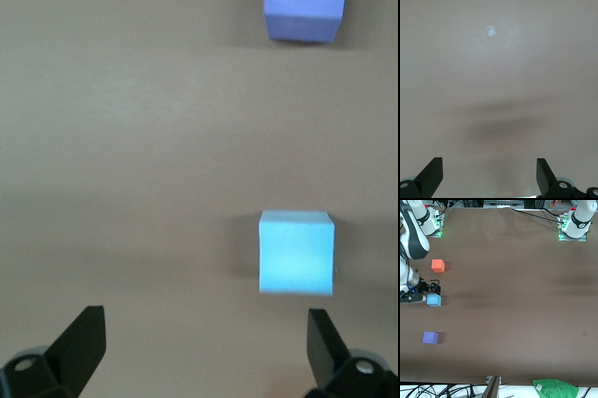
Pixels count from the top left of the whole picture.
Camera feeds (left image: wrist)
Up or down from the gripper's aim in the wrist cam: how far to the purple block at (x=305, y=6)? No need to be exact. 19 cm up
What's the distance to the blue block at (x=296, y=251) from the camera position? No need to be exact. 28 cm
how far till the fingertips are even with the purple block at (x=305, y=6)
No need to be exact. 12 cm
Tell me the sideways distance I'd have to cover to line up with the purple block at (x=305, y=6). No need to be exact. 7 cm right
